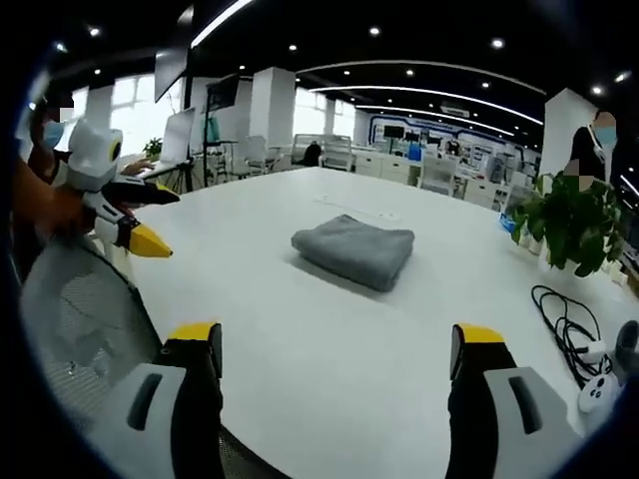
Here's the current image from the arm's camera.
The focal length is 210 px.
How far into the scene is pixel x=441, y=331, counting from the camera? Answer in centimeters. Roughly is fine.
Approximately 23 cm.

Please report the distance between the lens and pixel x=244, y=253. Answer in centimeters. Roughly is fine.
Approximately 37 cm.

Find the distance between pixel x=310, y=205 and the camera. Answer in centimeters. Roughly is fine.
Approximately 64 cm.

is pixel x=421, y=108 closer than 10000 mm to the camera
Yes.

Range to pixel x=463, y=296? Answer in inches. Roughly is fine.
Approximately 12 in.

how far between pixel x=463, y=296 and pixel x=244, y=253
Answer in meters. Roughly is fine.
Approximately 0.40 m.

